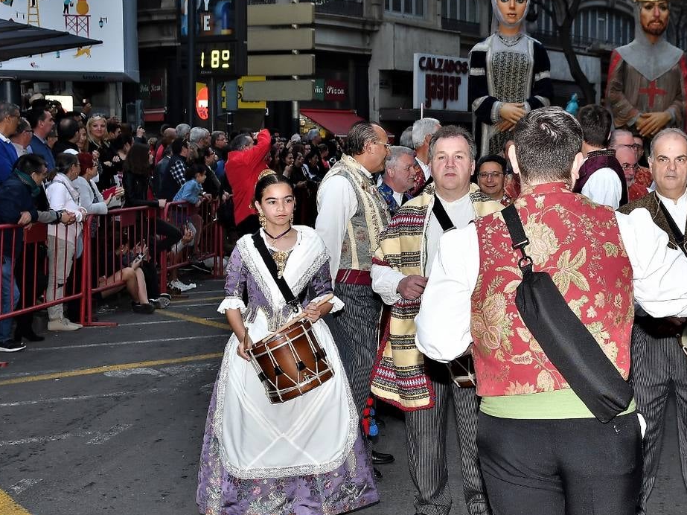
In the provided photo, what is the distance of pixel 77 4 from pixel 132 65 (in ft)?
6.62

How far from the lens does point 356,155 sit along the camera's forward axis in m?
6.45

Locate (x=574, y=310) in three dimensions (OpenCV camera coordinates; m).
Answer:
(0.68, 0.16, 3.20)

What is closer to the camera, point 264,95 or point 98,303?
point 98,303

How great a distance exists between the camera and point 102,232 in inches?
457

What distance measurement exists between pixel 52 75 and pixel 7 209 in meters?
18.1

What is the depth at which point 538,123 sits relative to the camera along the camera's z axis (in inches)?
133

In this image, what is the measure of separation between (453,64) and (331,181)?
102ft

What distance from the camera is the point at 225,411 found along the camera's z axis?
5.31 m

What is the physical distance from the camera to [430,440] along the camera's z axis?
17.5ft

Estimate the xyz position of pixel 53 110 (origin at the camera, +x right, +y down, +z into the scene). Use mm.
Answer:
(-3599, -1824, 13534)

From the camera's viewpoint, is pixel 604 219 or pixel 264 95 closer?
pixel 604 219

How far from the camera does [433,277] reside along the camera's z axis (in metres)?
3.44

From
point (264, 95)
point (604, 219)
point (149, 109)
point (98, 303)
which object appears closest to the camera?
point (604, 219)

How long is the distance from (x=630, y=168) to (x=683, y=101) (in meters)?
2.47

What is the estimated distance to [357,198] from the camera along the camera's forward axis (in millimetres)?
6266

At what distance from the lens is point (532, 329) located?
10.4 feet

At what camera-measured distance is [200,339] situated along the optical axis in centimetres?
1032

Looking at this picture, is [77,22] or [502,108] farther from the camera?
[77,22]

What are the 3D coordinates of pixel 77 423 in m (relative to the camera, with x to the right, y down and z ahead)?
(-1.76, 1.10, 7.30)

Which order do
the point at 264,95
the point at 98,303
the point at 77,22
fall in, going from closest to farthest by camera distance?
the point at 98,303 < the point at 264,95 < the point at 77,22

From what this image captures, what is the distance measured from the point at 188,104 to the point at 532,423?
16783mm

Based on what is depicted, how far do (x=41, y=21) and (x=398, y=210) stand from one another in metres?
23.3
